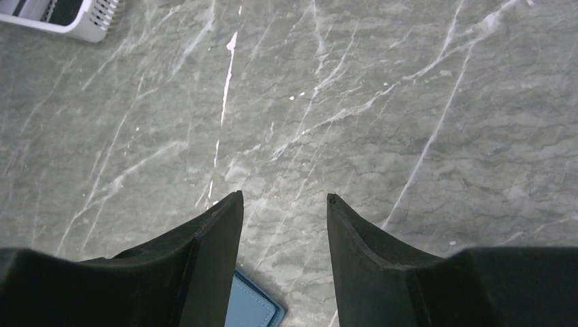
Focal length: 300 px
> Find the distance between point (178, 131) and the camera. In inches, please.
12.0
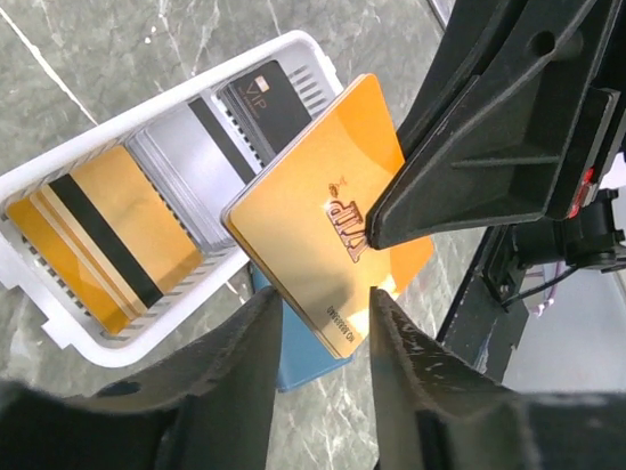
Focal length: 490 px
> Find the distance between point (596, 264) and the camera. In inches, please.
21.5
